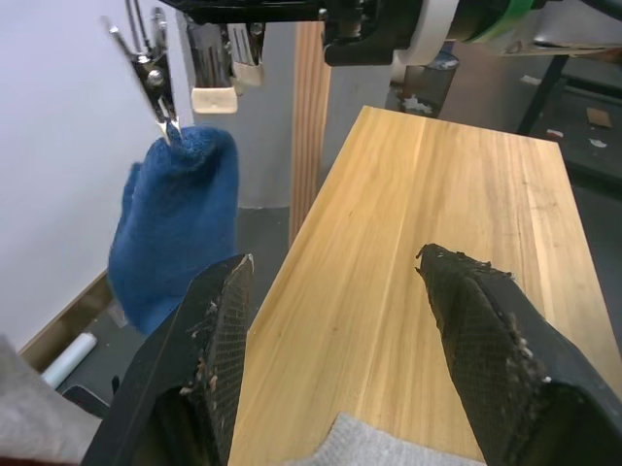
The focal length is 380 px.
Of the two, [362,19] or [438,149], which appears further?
[438,149]

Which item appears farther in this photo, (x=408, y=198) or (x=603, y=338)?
(x=408, y=198)

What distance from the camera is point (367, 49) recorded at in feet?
0.49

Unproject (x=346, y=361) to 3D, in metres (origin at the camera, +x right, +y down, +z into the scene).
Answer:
(0.025, 0.093, 0.276)

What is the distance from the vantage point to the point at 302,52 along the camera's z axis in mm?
451

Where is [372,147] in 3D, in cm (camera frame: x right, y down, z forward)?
(7.9, -11.2, 49.8)

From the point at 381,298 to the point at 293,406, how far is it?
0.376ft

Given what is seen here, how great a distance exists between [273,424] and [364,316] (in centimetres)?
10.7

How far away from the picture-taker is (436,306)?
0.09 metres

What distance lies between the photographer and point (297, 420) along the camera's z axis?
0.803 ft

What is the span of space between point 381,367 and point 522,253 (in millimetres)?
196

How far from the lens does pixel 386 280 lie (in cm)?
33.5

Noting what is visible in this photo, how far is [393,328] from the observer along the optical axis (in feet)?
0.98

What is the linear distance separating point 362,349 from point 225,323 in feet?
0.76

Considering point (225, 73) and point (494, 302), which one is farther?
point (225, 73)

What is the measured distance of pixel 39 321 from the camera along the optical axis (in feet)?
2.66

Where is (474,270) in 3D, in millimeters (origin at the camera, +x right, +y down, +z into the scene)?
(34, 8, 80)

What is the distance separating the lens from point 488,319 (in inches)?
2.71

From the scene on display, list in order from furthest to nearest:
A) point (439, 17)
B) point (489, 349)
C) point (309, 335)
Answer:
point (309, 335) → point (439, 17) → point (489, 349)

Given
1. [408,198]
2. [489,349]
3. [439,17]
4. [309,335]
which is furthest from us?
[408,198]

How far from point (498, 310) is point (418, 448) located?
20.5 cm

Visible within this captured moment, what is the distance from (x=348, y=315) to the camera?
1.003 feet
